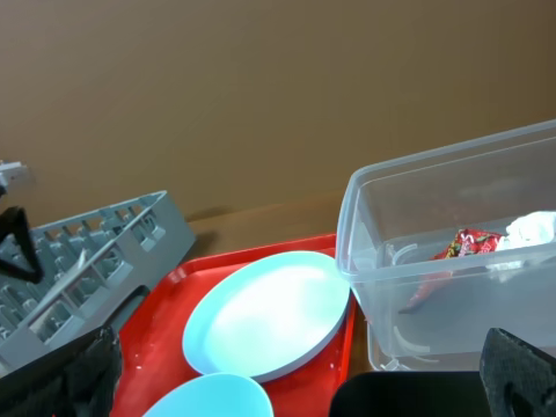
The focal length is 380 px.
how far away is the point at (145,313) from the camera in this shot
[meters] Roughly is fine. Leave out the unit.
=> 0.50
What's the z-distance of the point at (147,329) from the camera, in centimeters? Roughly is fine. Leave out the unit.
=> 47
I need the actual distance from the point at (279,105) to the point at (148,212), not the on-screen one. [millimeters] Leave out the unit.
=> 260
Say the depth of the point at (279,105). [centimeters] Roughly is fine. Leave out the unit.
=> 59
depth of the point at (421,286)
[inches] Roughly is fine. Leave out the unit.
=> 10
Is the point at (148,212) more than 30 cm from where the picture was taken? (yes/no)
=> Yes.
